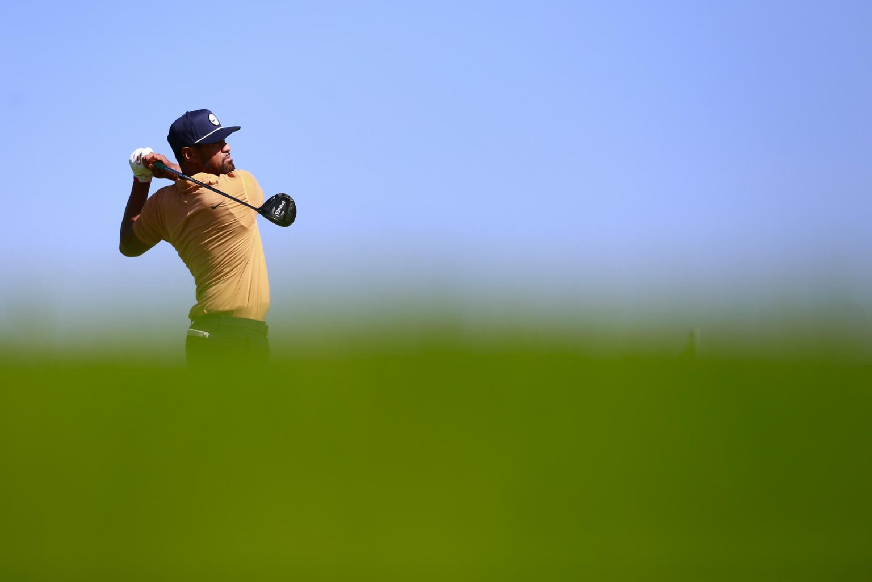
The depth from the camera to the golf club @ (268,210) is 14 feet.
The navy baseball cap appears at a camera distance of 15 feet.
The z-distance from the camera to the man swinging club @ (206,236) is 14 feet.
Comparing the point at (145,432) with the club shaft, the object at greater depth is the club shaft.
